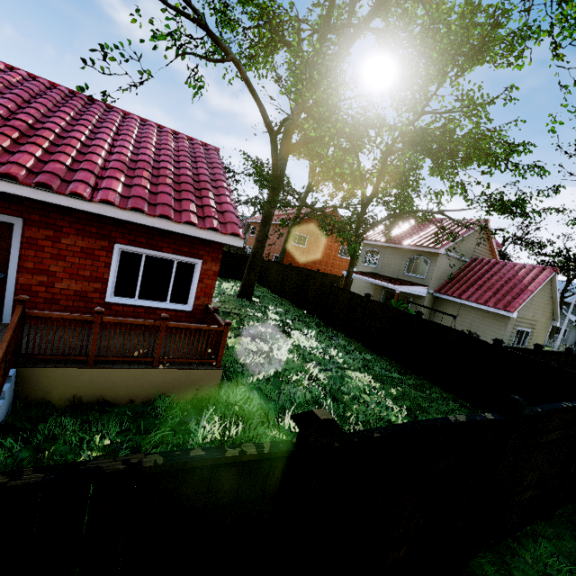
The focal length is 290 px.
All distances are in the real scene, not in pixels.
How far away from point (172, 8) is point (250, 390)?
14878mm

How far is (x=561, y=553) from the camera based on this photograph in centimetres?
479

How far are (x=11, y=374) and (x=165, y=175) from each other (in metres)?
5.52

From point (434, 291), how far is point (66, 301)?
2170 centimetres

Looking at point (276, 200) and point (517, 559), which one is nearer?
point (517, 559)

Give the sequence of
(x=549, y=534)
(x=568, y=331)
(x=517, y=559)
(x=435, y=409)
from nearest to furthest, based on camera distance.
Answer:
(x=517, y=559) → (x=549, y=534) → (x=435, y=409) → (x=568, y=331)

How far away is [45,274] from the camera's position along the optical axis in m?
6.23

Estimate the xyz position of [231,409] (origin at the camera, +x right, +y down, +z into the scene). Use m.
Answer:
(-1.24, 2.69, 6.36)

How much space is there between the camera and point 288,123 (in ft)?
56.3

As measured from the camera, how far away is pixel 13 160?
17.8ft

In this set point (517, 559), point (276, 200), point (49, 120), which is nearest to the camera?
point (517, 559)

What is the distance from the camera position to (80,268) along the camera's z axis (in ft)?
21.3

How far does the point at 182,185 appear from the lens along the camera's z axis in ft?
25.7

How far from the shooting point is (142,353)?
223 inches

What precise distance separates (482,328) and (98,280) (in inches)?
823

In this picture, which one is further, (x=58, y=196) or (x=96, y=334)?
(x=58, y=196)

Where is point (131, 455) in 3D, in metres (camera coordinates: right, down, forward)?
(-0.86, 0.92, 1.59)

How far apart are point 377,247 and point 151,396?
23.6m

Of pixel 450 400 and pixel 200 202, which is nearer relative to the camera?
pixel 200 202

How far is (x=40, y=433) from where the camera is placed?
4516mm

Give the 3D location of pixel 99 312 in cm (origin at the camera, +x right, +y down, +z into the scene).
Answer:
(-336, 44, 513)

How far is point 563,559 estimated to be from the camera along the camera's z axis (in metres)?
4.70

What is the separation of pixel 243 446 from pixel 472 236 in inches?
994
